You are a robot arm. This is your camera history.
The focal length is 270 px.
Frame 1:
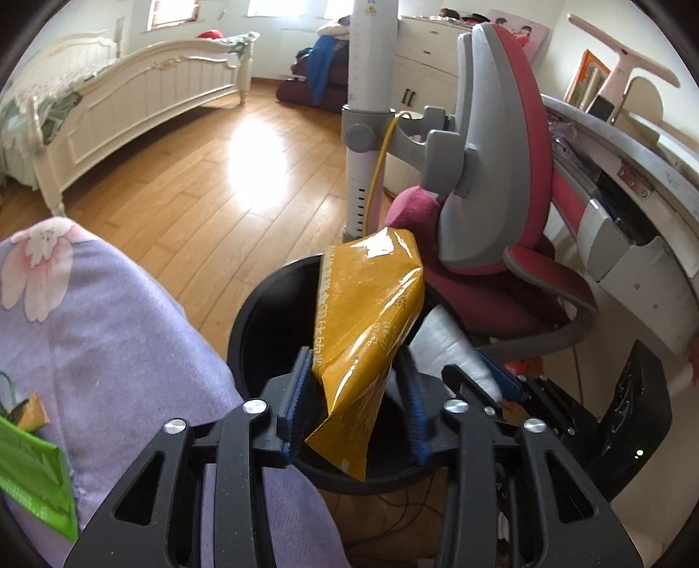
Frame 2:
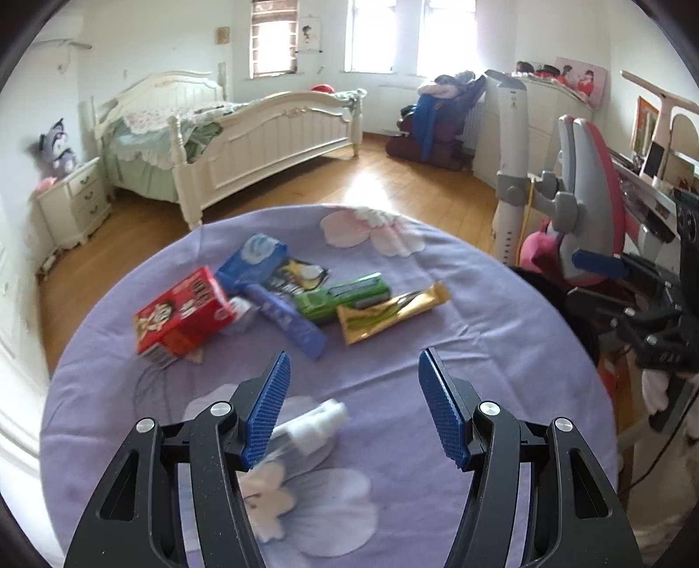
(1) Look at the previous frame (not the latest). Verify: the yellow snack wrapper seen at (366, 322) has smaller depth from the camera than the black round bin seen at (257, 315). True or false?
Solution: True.
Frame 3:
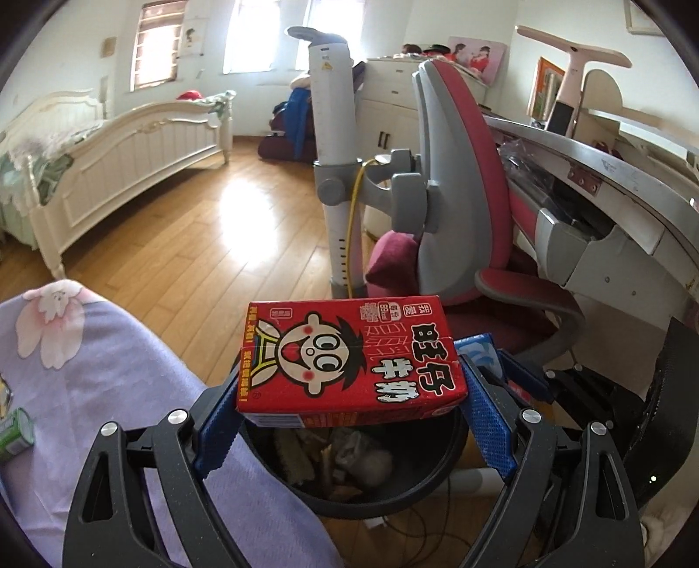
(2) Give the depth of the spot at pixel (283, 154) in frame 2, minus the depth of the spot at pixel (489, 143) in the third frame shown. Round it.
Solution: 140 cm.
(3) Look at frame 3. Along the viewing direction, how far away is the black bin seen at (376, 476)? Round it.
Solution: 38 cm.
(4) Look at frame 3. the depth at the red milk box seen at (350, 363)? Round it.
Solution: 10 cm.
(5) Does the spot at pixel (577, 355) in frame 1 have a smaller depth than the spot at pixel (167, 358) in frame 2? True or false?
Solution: False.
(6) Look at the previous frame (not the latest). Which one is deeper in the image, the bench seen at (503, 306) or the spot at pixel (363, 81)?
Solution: The spot at pixel (363, 81).
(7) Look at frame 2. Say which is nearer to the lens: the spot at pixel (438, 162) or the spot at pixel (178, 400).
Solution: The spot at pixel (178, 400).
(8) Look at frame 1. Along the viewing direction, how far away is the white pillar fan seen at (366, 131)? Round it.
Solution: 36 cm.
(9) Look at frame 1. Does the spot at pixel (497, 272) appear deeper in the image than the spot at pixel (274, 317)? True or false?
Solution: True.
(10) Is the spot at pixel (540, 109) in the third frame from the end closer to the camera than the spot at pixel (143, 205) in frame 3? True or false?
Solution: True.
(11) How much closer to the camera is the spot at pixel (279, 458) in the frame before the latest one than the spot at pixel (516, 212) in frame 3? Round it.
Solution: 10 cm.
